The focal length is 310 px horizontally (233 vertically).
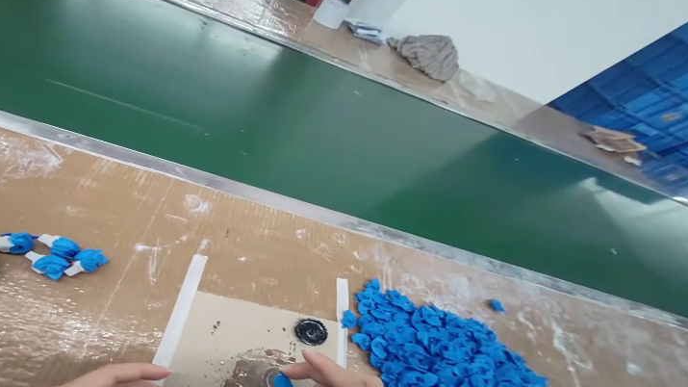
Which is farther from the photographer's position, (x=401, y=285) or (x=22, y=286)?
(x=401, y=285)

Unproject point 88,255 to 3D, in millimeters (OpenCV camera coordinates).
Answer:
(-210, 63, 204)

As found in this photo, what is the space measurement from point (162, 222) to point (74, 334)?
6.70 inches

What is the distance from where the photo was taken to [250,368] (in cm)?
23.9

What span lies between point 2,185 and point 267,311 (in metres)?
0.322

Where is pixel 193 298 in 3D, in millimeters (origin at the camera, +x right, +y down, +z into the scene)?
(-131, 128, 252)

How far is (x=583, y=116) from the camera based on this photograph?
6.230ft

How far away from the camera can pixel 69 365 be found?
0.151 meters

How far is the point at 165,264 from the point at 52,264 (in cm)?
10.4

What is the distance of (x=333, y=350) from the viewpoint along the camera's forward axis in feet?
0.994

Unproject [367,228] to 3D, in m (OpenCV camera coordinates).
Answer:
(0.032, 0.066, 0.487)

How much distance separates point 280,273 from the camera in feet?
1.102

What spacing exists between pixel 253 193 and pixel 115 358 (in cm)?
30.1

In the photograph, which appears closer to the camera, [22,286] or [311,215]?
[22,286]

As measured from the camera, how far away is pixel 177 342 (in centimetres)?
21.4

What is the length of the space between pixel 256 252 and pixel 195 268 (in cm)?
7.9

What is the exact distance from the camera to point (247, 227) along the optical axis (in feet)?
1.170

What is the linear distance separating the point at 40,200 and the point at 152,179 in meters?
0.127

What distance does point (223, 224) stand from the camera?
33.8 cm

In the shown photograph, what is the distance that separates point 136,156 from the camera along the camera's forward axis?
34.2 cm
